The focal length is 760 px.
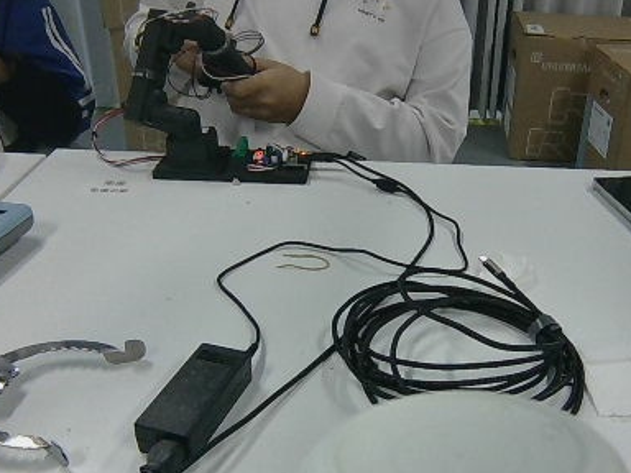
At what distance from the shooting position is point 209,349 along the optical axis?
63.8 cm

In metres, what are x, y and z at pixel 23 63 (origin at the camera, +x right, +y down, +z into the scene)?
(-0.480, -0.286, 1.354)

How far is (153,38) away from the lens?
1028 millimetres

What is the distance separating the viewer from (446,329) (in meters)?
0.697

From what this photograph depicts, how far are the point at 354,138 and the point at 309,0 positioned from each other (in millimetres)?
239

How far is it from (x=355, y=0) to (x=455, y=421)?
48.35 inches

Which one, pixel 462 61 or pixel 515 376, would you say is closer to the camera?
pixel 515 376

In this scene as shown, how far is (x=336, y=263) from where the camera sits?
0.814 metres

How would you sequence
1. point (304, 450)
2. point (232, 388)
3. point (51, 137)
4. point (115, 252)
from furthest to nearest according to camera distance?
1. point (51, 137)
2. point (115, 252)
3. point (232, 388)
4. point (304, 450)

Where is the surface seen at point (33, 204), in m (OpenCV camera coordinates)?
(-0.330, -0.036, 0.951)

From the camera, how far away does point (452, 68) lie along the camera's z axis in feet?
4.360

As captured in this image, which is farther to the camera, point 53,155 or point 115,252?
point 53,155

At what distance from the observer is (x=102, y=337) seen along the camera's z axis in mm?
706

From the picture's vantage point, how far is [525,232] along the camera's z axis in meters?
0.864

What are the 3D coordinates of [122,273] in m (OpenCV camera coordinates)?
(-0.195, 0.039, 0.806)

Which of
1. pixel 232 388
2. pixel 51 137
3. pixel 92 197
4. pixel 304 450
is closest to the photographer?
pixel 304 450

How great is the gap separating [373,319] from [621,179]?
1.491 feet

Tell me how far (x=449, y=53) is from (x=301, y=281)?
27.46 inches

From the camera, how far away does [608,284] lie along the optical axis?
761 millimetres

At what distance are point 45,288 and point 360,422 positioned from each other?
70.3 cm

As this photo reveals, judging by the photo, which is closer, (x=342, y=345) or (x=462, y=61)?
(x=342, y=345)

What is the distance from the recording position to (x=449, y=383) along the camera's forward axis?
0.615 metres

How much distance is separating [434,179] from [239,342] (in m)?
0.414
